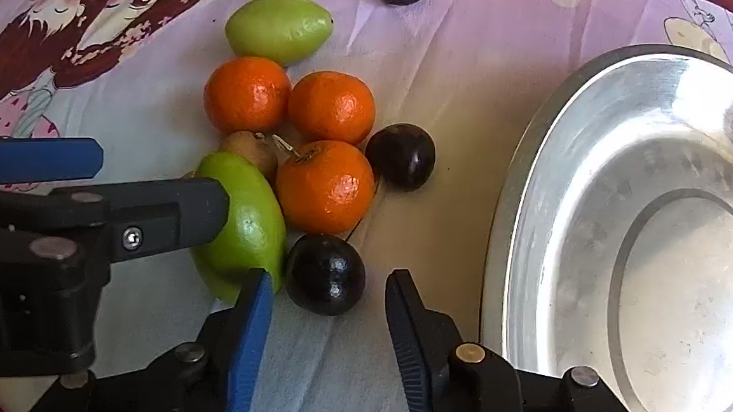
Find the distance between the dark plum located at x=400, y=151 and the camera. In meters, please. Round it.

0.15

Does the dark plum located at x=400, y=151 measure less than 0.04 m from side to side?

Yes.

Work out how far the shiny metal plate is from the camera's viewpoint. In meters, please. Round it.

0.12

